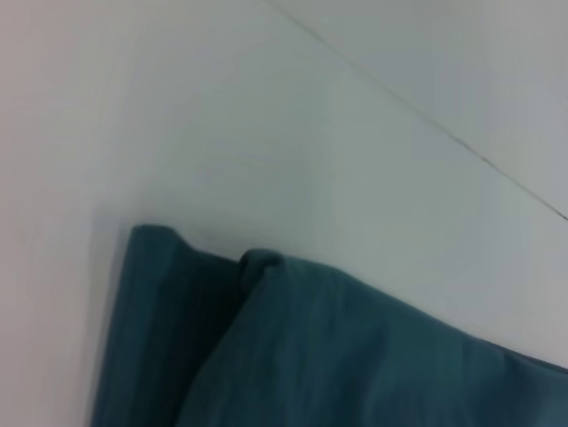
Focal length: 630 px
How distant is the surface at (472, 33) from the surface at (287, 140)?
27.8 cm
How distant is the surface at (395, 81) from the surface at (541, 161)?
18.8 cm
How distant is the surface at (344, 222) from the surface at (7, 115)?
17.1 cm
